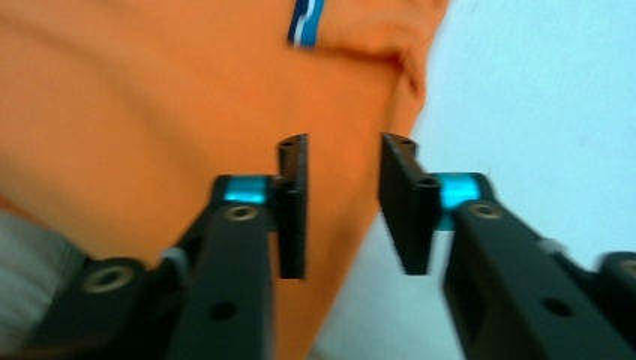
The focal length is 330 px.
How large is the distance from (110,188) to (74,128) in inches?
1.92

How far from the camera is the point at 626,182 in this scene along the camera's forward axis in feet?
0.490

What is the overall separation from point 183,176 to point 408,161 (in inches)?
4.79

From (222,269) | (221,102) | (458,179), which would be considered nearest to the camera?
(222,269)

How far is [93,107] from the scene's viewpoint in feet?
0.625

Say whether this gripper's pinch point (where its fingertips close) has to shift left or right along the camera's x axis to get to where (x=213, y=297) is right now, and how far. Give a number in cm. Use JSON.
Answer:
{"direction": "left", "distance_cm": 2.6}

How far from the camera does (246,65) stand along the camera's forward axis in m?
0.201

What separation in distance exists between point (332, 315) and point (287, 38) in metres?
0.168

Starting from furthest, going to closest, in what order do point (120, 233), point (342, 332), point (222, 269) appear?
point (120, 233), point (342, 332), point (222, 269)

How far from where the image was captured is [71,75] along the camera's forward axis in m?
0.200

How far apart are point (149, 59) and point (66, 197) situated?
0.096 metres

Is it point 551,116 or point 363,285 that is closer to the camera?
point 363,285

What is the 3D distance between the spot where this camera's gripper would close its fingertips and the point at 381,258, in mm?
46

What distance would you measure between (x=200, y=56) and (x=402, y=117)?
0.435 ft

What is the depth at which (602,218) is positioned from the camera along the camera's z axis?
14.1cm

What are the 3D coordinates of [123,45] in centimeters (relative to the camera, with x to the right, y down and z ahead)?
(-12.5, -8.6, 20.9)

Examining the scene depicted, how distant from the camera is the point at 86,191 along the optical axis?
16.6 centimetres

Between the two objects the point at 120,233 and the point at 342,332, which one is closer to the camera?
the point at 342,332

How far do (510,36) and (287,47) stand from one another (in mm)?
142

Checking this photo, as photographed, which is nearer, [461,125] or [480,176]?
[480,176]

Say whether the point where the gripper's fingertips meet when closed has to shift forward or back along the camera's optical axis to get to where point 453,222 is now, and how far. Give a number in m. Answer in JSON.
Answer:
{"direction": "back", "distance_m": 0.030}

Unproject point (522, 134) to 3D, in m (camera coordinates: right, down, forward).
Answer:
(0.105, -0.023, 0.166)

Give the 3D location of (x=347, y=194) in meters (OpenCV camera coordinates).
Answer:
(0.014, 0.007, 0.155)

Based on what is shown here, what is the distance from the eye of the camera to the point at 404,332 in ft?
0.424

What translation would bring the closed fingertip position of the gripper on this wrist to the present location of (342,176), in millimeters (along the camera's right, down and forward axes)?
(4, -8, 49)

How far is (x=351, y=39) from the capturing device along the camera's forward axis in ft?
0.644

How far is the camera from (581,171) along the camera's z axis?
15.3 cm
